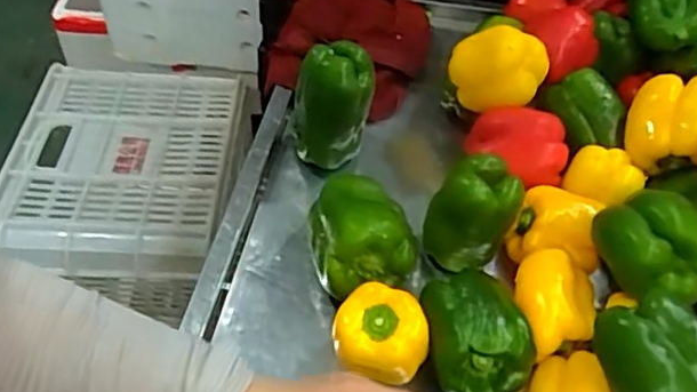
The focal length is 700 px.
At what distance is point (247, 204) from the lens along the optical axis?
2.217ft

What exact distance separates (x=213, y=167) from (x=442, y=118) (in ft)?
1.337

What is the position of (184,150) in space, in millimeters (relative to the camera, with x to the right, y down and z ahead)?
(-257, -71, 1097)

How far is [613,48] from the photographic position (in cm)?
77.0

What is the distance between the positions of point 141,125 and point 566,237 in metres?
0.740

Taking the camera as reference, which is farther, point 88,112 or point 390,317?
point 88,112

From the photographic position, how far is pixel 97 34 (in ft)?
4.862

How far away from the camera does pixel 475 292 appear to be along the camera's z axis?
0.559m

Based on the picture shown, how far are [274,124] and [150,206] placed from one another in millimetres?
359

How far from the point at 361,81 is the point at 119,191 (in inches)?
19.82

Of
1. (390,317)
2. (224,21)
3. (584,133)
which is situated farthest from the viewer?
(224,21)

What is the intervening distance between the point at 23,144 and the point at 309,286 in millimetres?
645

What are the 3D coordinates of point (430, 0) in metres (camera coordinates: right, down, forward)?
(0.107, -0.257, 0.930)

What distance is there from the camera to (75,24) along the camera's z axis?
1.480 m

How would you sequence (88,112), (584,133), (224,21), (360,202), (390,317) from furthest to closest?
(224,21), (88,112), (584,133), (360,202), (390,317)

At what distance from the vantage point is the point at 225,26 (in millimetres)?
1291

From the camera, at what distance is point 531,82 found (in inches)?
27.47

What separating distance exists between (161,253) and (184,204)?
3.61 inches

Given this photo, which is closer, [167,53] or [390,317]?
[390,317]

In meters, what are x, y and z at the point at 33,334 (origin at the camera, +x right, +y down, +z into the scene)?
(-0.168, 0.074, 0.372)

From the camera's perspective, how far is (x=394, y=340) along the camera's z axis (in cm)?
53.7

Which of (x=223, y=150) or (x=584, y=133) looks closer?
(x=584, y=133)

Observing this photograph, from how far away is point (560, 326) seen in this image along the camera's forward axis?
1.831 ft
